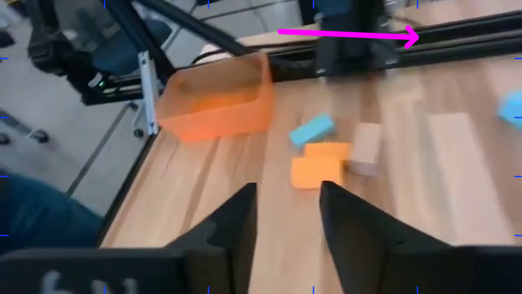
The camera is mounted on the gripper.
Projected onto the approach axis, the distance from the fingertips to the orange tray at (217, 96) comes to 0.434 meters.
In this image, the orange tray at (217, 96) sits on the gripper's left.
